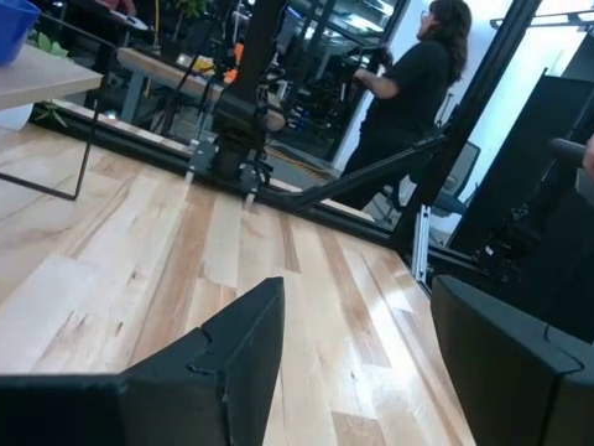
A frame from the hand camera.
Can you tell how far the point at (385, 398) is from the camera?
38.2 cm or so.
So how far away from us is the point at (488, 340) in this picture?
7.5 cm, roughly.
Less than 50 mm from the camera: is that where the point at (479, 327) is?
no
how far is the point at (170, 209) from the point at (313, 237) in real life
About 24.7 cm apart.
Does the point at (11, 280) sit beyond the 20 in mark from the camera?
no
